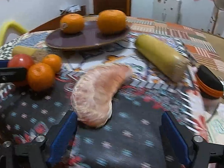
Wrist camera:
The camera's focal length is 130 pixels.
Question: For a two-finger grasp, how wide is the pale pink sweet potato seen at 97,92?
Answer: about 4.2 centimetres

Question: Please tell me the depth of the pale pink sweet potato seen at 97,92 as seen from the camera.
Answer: about 13.2 centimetres

